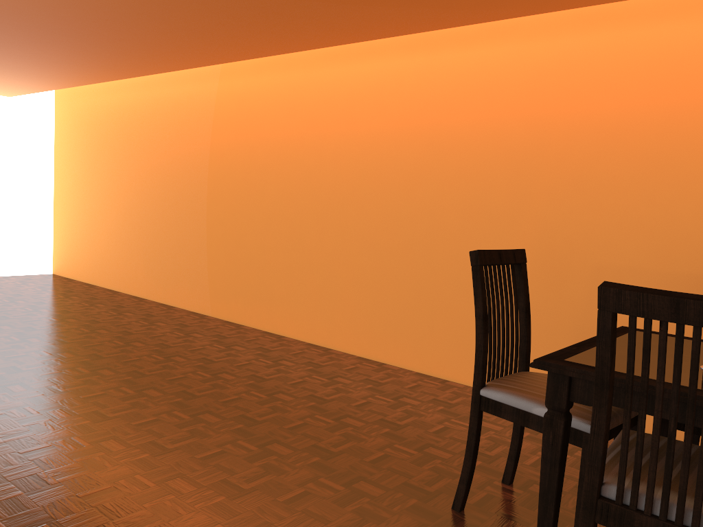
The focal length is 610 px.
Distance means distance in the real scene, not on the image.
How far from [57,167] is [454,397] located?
16.2 ft

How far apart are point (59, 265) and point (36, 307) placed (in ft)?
5.88

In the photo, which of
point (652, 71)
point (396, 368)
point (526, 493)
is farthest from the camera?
point (396, 368)

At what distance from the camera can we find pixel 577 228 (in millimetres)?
2794

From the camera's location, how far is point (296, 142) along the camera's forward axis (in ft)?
12.9

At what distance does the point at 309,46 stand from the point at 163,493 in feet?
7.50

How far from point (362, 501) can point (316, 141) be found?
8.09 feet

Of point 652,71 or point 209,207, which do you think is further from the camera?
point 209,207

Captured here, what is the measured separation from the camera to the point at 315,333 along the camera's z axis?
3.89 metres

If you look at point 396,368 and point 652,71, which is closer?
point 652,71

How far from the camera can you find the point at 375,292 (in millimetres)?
3563

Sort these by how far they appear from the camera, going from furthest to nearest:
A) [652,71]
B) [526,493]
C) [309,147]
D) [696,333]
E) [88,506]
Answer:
[309,147]
[652,71]
[526,493]
[88,506]
[696,333]

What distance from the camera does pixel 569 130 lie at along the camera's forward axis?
9.19 feet

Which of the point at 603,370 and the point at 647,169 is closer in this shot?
the point at 603,370

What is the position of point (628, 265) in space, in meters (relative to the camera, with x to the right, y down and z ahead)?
(1.21, 0.01, 2.66)

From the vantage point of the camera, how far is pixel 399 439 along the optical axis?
7.88 ft

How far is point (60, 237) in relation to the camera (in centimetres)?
613

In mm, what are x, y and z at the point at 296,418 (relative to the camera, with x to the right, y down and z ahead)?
(-230, 653, 2566)

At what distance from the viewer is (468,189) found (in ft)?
10.3

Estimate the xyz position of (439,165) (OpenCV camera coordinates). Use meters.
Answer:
(0.47, -0.52, 3.25)

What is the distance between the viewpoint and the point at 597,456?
3.86ft

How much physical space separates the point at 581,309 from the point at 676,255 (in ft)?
1.52

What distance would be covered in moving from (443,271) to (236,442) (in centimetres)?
149
